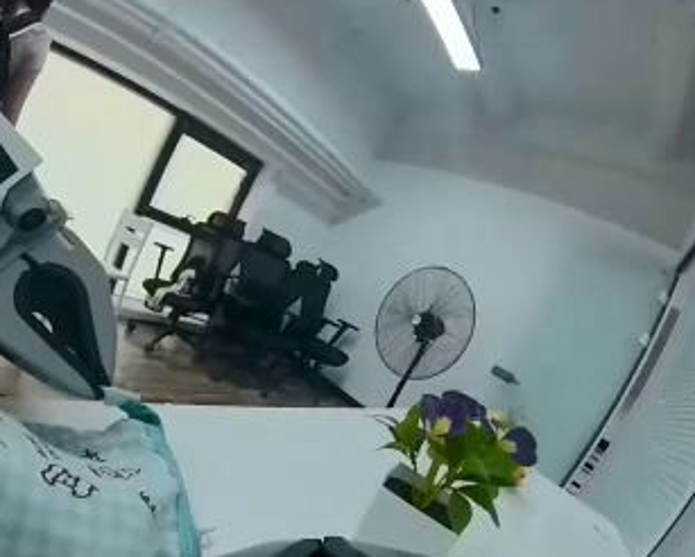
<question>Distance from the surface at column 462, row 184 to the surface at column 363, row 71?</question>
<answer>1.51 m</answer>
<question>i need the depth for the surface at column 435, row 141</question>
<answer>3.60 m</answer>
<question>Need the farther of the surface at column 363, row 71 and the surface at column 530, row 515 from the camera.</question>
<answer>the surface at column 363, row 71</answer>
